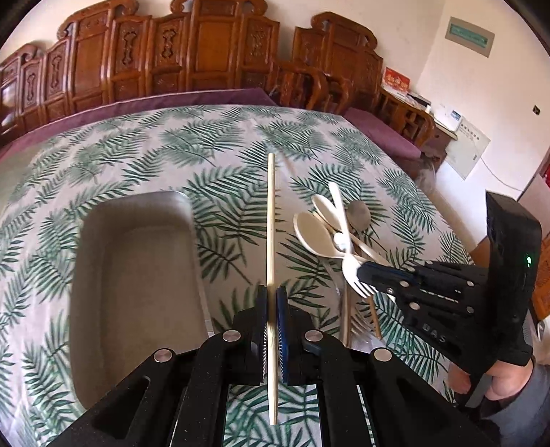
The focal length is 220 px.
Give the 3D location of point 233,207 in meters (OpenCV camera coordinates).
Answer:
(-0.054, -0.021, 0.286)

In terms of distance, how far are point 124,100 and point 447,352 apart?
137.5cm

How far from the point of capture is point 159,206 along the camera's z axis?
0.215 metres

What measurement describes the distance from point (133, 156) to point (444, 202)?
6.423 ft

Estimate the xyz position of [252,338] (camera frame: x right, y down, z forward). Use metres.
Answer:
(-0.009, 0.043, 0.076)

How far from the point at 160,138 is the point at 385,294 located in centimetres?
46.8

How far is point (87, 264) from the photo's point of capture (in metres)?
0.152

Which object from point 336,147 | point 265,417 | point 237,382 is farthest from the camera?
point 336,147

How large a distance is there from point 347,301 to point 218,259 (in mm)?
149

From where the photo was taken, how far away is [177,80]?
890mm

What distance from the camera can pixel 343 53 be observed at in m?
1.055

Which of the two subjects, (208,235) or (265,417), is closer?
(265,417)

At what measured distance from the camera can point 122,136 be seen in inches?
14.44

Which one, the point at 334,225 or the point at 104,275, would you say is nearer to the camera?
the point at 104,275

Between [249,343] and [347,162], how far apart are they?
44.4 centimetres

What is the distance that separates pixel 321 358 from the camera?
6.4 cm

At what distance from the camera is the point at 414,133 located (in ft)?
3.571

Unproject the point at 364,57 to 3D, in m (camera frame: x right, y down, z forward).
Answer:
(0.605, -1.135, 1.094)

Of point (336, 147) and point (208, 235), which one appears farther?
point (336, 147)

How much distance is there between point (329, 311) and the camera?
0.706ft

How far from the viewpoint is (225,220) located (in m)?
0.269

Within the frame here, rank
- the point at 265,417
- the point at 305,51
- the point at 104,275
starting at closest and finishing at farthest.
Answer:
the point at 265,417
the point at 104,275
the point at 305,51

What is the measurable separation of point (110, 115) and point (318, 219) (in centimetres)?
97.6
